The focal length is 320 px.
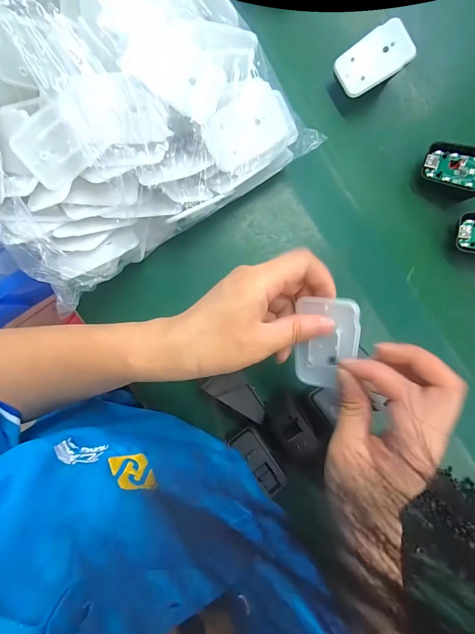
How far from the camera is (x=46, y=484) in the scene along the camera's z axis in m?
0.152

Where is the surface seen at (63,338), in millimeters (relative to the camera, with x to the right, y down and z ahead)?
(-121, 15, 221)

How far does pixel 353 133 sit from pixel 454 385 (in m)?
0.277

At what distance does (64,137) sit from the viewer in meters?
0.231

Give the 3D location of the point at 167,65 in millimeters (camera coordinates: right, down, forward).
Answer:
(-51, -181, 230)

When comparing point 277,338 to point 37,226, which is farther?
point 37,226

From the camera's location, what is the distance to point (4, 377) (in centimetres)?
21.6

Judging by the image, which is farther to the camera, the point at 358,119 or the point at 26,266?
the point at 358,119

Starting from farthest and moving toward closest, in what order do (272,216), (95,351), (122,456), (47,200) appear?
(272,216)
(47,200)
(95,351)
(122,456)

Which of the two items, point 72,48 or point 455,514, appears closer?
point 72,48

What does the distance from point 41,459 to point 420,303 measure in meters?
0.364

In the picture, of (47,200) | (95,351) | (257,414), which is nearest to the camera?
(95,351)

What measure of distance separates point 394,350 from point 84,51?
284 millimetres

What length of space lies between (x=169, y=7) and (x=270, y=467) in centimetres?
37.8

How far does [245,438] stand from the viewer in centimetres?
30.7

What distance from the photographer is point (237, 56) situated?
0.798 ft

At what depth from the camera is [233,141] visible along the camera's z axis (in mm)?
261

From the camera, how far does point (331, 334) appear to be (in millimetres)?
217

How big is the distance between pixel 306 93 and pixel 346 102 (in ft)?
0.146

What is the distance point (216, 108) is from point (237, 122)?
0.020 m

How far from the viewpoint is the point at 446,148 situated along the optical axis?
32.5 cm

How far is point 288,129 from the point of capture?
0.270 m

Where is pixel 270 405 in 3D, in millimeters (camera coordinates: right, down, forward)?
(34, 90, 322)
